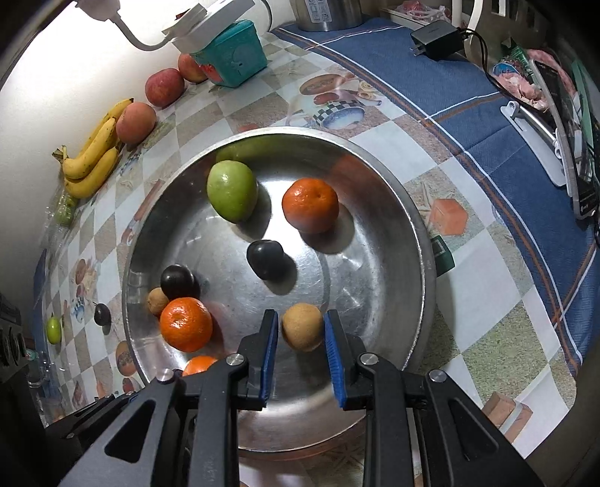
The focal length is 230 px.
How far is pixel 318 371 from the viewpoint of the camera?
138 millimetres

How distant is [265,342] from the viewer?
0.09m

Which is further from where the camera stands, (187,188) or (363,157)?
(187,188)

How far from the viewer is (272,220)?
0.571 feet

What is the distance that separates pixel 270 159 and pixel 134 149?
294 millimetres

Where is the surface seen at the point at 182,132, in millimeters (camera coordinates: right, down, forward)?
(-152, -164, 242)

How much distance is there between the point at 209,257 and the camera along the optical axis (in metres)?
0.18

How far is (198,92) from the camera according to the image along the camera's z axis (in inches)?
10.75

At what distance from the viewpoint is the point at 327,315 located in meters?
0.12

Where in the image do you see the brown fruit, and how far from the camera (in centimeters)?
(301,326), 11.2 centimeters

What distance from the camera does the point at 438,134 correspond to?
0.15 metres

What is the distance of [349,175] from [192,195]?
0.14 metres

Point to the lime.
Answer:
(54, 329)

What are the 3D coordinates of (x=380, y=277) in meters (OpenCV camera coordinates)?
(0.052, 0.013, 0.140)

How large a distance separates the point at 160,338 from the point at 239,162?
162 millimetres

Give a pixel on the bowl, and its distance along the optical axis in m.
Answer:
(412, 221), 0.114 m

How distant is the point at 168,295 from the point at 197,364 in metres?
0.06

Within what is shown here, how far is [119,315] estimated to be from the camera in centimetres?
20.0

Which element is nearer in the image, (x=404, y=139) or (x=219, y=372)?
(x=219, y=372)
